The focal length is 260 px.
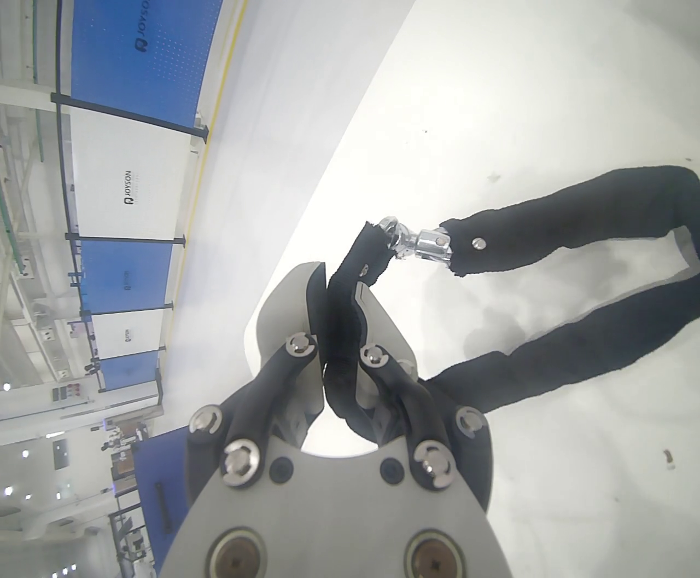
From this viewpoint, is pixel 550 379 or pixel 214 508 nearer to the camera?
pixel 214 508

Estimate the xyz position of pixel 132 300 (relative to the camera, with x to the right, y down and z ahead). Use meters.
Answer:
(-3.042, 0.177, 3.693)

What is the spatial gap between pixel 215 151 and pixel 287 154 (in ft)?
4.638

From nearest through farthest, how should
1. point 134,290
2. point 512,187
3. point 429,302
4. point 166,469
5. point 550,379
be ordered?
1. point 550,379
2. point 512,187
3. point 429,302
4. point 166,469
5. point 134,290

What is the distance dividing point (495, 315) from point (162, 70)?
3183 mm

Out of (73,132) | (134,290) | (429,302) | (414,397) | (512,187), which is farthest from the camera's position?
(134,290)

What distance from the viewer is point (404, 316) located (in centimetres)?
26.6

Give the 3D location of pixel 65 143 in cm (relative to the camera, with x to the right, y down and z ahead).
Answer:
(-244.5, -129.2, 210.4)

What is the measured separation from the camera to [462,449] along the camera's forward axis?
67 mm

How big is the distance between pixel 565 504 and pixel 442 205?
24.6 centimetres

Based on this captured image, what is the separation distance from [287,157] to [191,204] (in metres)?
2.236

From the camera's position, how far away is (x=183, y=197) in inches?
122.69

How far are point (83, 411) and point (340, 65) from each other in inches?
213.11

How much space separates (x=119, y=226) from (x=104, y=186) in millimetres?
519

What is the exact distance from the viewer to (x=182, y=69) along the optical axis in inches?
86.61

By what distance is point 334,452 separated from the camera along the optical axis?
1.183 ft

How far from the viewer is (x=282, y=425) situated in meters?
0.077

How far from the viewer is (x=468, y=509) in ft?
0.172

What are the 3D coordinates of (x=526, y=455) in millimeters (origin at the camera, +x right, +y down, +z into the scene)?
(141, 126, 188)

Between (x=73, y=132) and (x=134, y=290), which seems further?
(x=134, y=290)

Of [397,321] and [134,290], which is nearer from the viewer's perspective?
[397,321]

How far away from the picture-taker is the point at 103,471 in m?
4.042

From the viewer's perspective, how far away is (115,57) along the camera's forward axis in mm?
1849
